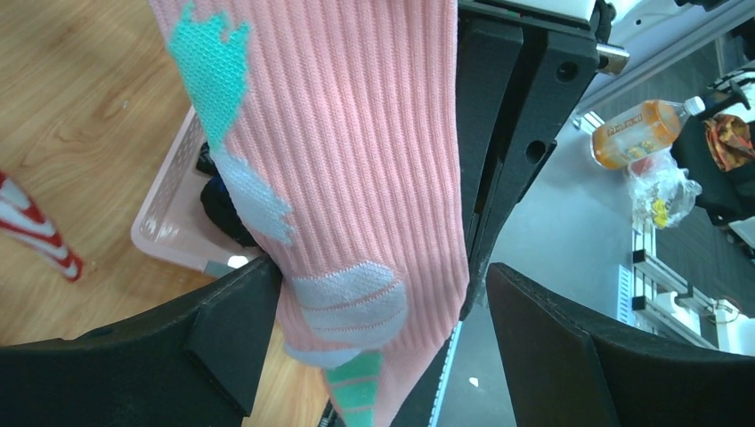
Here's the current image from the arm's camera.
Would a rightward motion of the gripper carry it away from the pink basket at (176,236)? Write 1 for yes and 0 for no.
1
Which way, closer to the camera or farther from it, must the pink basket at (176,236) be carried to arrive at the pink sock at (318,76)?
Closer.
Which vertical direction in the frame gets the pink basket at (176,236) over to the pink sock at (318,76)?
Up.
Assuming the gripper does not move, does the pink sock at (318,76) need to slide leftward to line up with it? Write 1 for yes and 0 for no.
0
